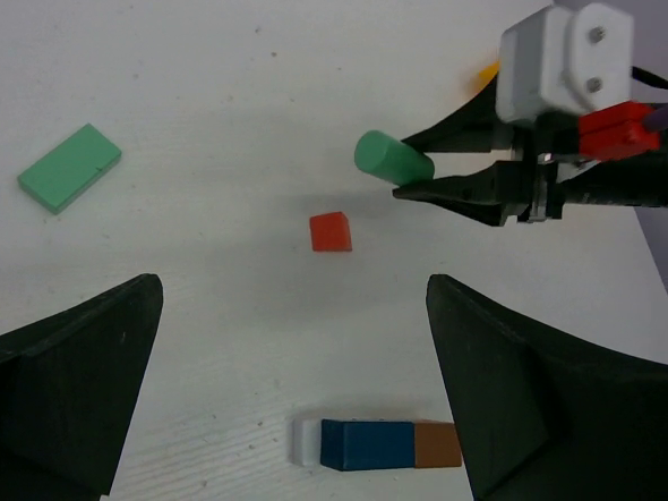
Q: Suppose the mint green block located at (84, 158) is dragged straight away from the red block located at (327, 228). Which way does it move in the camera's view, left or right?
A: left
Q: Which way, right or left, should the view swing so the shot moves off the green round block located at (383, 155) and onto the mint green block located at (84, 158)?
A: left
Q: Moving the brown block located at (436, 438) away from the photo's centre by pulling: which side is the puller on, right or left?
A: right
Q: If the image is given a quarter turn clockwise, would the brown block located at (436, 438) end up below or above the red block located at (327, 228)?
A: below
